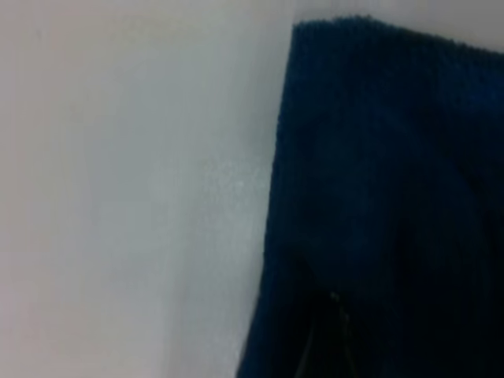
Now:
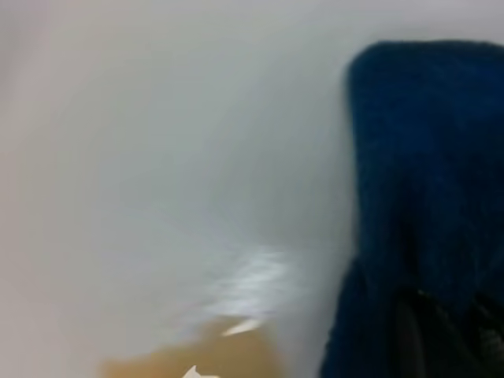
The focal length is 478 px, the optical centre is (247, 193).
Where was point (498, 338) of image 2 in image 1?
on the gripper
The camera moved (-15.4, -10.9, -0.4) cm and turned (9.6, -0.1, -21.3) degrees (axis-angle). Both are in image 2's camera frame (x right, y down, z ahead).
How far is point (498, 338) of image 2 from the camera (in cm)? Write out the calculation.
Match in image 1: it moves with the camera, so can't triangulate
Depth ≈ 10.4 cm
